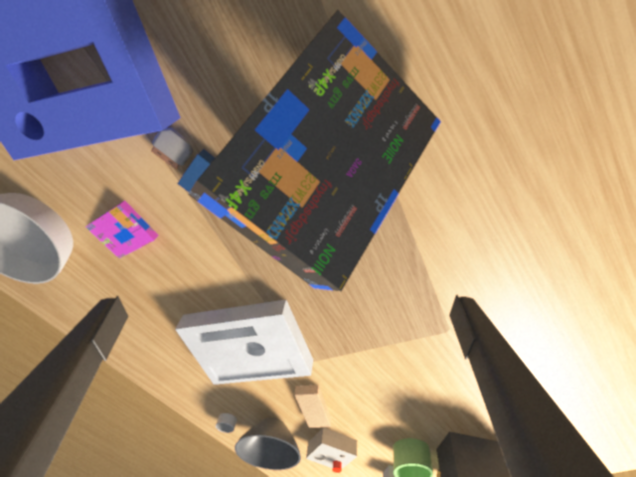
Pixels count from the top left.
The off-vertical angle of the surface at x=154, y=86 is 0°.
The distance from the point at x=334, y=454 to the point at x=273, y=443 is 11.3 centimetres.
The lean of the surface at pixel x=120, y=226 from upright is 81°.
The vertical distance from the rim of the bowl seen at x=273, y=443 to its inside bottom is 5.0 centimetres.
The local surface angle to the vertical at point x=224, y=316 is 0°.
